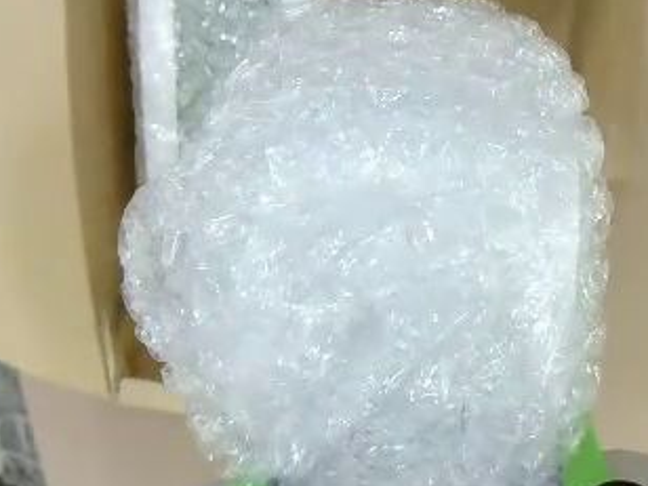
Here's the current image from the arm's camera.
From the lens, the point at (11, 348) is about 32 cm away.
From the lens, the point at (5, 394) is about 170 cm away.
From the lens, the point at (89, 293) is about 29 cm away.
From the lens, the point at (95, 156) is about 28 cm away.
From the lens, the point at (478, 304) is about 11 cm away.
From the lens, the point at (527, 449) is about 11 cm away.
